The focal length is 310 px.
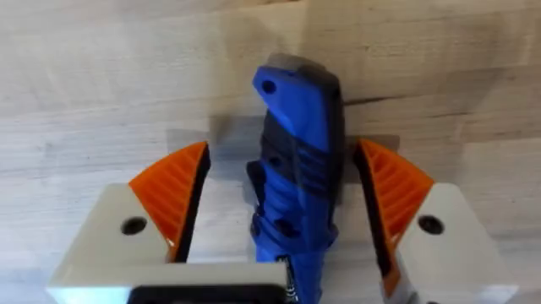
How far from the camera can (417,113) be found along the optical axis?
186mm

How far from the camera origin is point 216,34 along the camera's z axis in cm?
17.1

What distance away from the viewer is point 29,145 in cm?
21.2

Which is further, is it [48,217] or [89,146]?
[48,217]

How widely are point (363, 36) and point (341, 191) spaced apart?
10.3 cm

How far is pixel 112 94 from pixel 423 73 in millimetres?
185

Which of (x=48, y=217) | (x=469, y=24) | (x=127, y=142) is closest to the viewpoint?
(x=469, y=24)

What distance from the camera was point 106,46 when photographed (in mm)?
177

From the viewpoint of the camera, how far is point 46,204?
23.6 cm

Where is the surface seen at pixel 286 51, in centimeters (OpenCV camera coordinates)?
(0.7, -5.4, 17.3)

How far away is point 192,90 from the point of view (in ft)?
0.613

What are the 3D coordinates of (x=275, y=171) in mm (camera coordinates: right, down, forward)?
(1, 13, 170)

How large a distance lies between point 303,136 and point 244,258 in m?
0.140

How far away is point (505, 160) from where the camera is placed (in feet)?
0.650

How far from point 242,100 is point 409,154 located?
4.43 inches

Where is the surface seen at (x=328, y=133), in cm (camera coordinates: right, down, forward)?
(3.0, -0.8, 17.4)

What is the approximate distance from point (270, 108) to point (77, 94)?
0.126 metres

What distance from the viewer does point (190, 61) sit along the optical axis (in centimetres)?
17.9

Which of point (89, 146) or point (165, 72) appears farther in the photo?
point (89, 146)

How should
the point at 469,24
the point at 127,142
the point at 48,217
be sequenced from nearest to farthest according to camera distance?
the point at 469,24
the point at 127,142
the point at 48,217

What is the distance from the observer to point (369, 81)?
179 mm

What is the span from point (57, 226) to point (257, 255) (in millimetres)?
164
